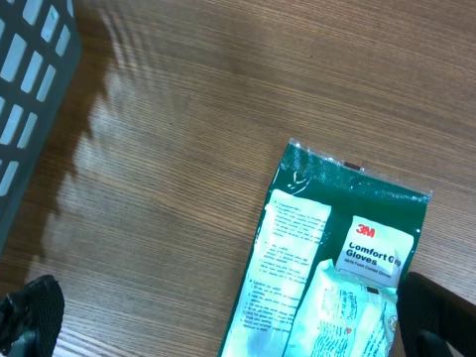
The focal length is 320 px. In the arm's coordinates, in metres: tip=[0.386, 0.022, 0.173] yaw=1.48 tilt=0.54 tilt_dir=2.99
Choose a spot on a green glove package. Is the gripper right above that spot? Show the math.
Green glove package: pixel (336, 238)
Where the gripper would land: (221, 236)
Offset right in the picture ≈ 0.097 m
Offset up in the picture ≈ 0.001 m
Picture right, in the arm's axes = (cos(yaw), sin(yaw)) = (cos(1.48), sin(1.48)) = (0.091, 0.996)
Picture up, in the arm's axes = (-sin(yaw), cos(yaw)) = (-0.996, 0.091)
Move = offset right · picture right + offset up · picture up = 0.097 · (0.091, 0.996) + 0.001 · (-0.996, 0.091) = (0.008, 0.097) m
Target = tip + move = (0.386, 0.022) + (0.008, 0.097) = (0.394, 0.119) m
Length of the move = √(0.008² + 0.097²) = 0.097 m
Lined up (within 0.02 m)? 0.097 ≥ 0.02, so no
